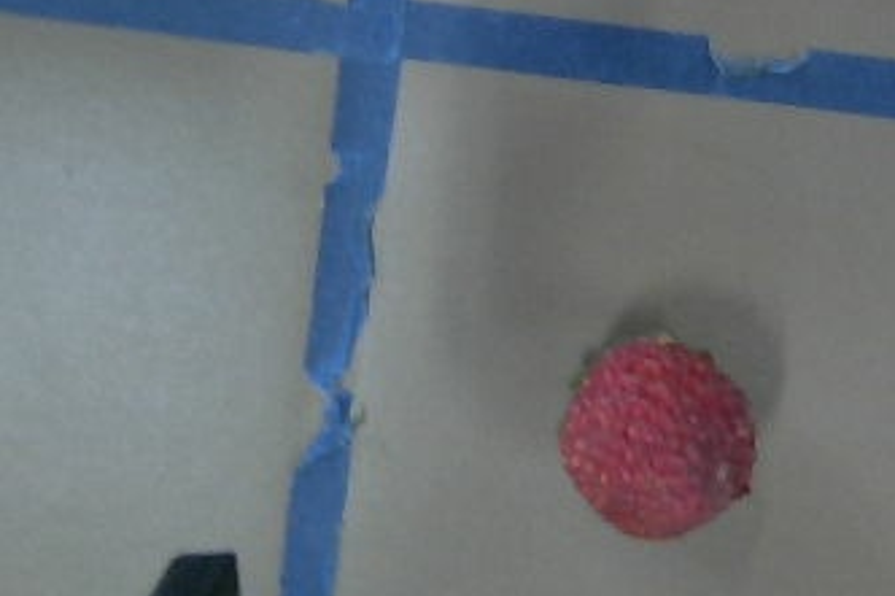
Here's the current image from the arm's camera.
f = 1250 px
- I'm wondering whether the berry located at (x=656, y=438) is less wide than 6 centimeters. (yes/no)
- yes
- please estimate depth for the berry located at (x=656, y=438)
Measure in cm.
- 18.6 centimeters
